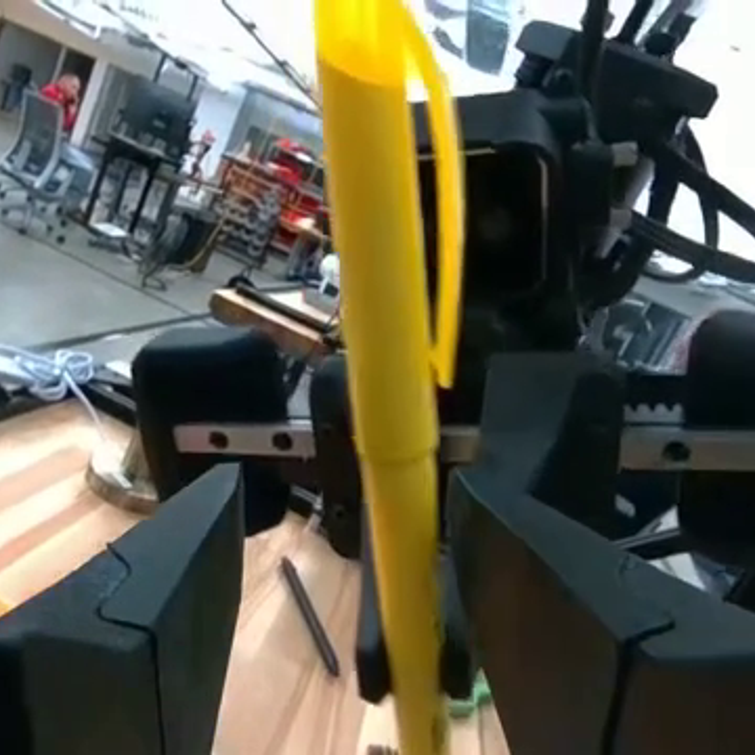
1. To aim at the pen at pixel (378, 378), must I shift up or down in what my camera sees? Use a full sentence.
The gripper, to aim squarely at the pen at pixel (378, 378), must move in the image up.
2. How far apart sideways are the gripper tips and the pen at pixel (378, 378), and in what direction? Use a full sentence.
For the fingers to line up with the pen at pixel (378, 378), the hand should shift 0.002m to the right.
